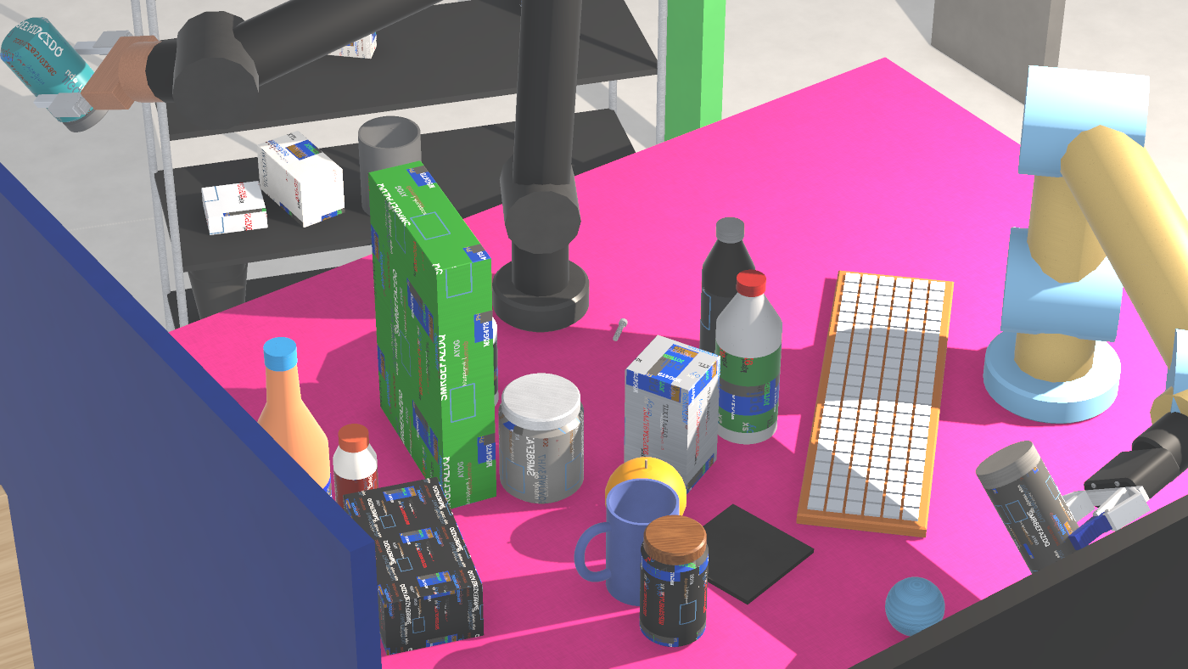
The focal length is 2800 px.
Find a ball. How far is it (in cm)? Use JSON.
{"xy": [914, 605], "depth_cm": 264.2}
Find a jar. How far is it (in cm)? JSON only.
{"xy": [540, 438], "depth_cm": 277.9}
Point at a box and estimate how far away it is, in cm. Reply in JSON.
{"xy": [434, 332], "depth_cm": 270.8}
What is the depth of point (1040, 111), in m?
2.75
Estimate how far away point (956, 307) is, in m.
3.11
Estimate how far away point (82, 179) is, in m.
4.59
